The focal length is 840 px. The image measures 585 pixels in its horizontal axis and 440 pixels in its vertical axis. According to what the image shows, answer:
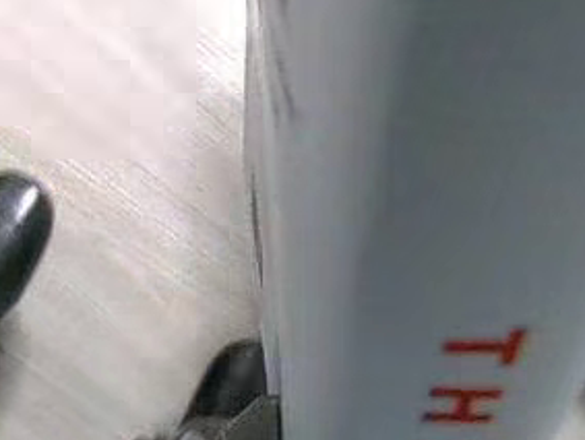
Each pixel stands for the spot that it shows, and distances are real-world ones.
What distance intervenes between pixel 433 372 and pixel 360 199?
0.039 ft

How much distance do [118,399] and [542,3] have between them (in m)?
0.647

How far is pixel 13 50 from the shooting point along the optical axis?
63.8cm

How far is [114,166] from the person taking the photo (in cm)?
64.2

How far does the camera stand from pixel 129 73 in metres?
0.637

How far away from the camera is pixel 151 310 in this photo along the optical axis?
2.126 ft

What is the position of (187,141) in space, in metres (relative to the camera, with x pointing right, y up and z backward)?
(-0.079, 0.058, -0.640)

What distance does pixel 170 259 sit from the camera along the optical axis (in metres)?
0.645

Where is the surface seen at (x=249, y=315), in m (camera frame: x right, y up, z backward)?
(-0.034, -0.074, -0.647)

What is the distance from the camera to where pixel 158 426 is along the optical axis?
0.654 metres

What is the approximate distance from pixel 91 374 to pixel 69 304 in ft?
0.192

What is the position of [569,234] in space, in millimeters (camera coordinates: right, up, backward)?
(15, -1, -45)

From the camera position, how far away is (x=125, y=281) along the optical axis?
25.48 inches

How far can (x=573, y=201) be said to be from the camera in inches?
1.73

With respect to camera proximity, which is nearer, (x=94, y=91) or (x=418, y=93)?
(x=418, y=93)

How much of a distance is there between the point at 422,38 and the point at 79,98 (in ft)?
2.048

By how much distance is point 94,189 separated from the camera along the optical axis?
643mm

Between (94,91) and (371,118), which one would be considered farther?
(94,91)

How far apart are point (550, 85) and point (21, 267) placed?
2.076ft

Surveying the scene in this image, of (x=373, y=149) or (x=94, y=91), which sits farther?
(x=94, y=91)

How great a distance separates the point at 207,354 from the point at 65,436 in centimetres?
13.5
